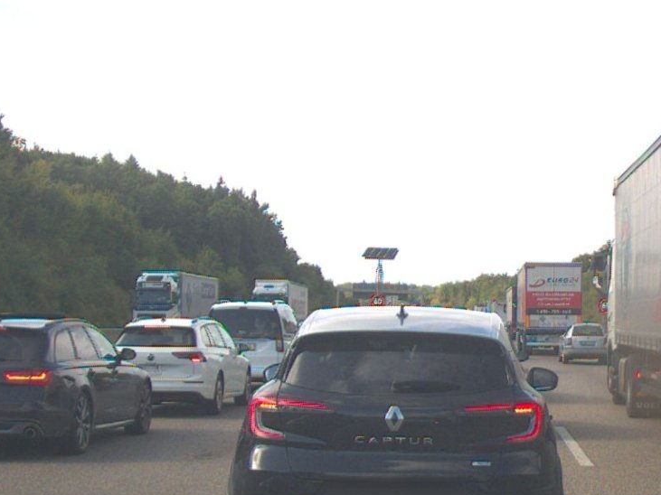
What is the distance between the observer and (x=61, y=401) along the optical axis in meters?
15.7

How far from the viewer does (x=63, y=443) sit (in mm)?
16171

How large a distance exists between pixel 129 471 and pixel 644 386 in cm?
1071

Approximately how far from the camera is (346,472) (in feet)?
23.7

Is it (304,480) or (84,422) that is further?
(84,422)

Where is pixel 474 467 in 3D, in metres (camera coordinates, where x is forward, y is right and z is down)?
(7.23, 0.71, 1.05)

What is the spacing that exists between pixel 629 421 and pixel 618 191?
502 cm

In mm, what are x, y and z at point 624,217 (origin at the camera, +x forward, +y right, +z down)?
(24977, 5081, -518)

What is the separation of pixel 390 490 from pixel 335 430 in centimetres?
39

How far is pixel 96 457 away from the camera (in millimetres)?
16115

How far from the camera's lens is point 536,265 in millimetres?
63928

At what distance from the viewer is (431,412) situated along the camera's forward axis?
726cm

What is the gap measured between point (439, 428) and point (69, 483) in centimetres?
703

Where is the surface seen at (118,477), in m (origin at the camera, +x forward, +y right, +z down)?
(14.05, -1.99, 2.07)

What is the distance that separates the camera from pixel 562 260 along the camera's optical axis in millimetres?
63718

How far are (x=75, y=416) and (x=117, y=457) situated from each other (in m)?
0.61

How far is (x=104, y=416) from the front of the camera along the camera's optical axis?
17.3 metres

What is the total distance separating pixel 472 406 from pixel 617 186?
19024mm

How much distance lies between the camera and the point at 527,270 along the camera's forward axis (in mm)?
63506
